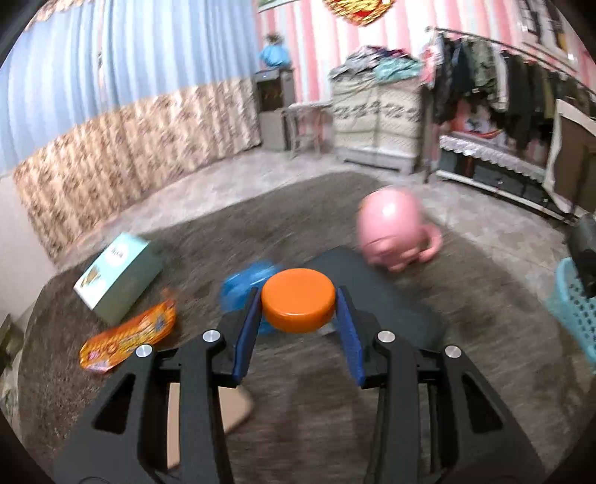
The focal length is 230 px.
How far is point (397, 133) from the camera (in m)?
1.621
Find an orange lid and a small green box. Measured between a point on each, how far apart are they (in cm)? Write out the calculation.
Orange lid: at (298, 298), depth ≈ 11.1 cm
Small green box: at (119, 276), depth ≈ 20.0 cm
Offset in the image plane ≈ 20.4 cm
Depth offset = 20.0 - 11.1 = 8.9 cm
Distance = √(offset in the image plane² + depth offset²) = √(20.4² + 8.9²) = 22.3 cm
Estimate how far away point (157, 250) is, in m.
0.291
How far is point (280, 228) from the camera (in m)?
0.314
